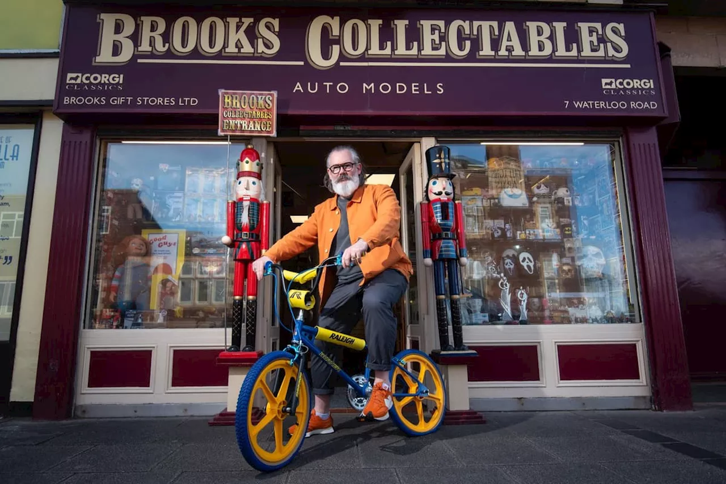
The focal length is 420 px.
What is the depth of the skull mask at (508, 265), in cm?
438.7
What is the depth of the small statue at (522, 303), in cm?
425.0
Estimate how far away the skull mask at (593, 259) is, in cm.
435.5
